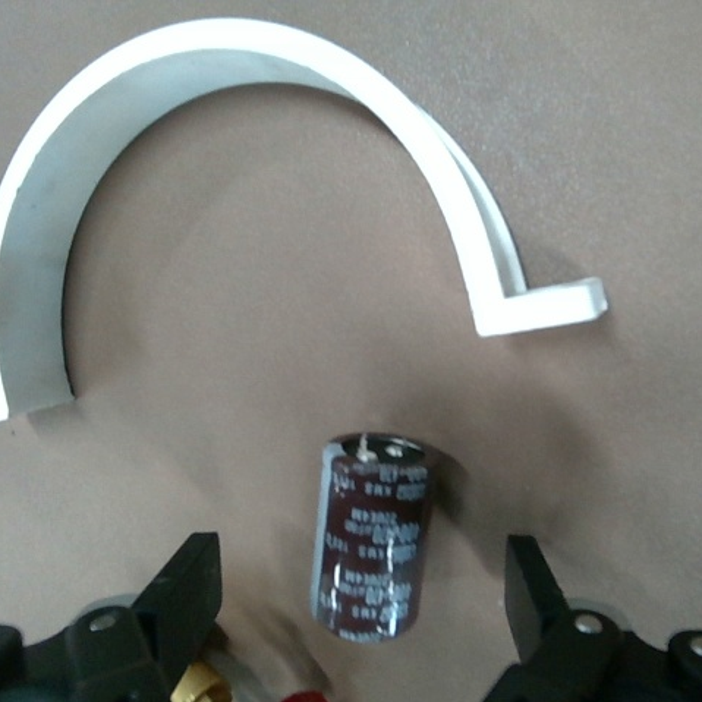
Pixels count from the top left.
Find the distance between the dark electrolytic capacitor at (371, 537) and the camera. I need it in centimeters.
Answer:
13.6cm from the camera.
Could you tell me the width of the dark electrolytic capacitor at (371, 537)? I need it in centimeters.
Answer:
My estimate is 2.8cm.
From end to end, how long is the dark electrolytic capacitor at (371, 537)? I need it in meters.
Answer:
About 0.052m, I think.
